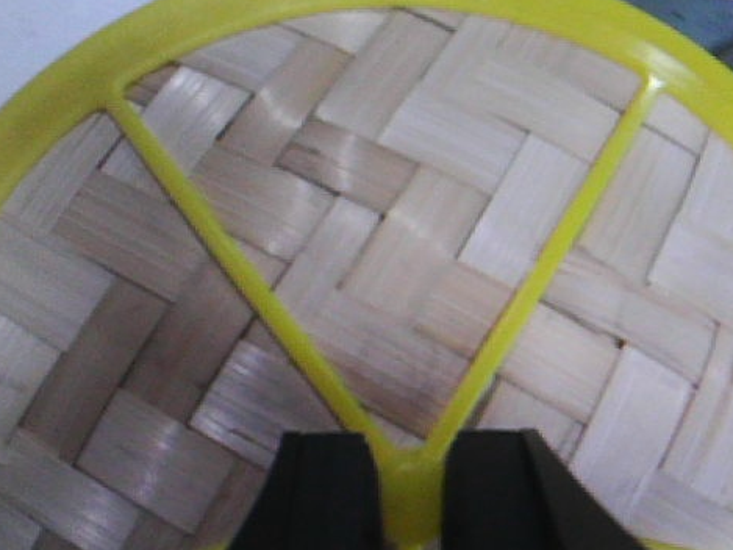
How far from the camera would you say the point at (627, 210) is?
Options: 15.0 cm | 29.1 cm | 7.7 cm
15.0 cm
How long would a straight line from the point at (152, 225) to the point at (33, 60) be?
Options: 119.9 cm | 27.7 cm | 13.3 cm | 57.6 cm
27.7 cm
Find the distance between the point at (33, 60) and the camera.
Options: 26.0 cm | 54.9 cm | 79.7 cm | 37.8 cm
37.8 cm
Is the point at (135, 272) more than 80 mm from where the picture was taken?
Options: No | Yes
Yes
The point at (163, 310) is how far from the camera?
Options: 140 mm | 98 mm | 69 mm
140 mm
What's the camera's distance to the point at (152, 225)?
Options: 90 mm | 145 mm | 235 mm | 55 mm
145 mm
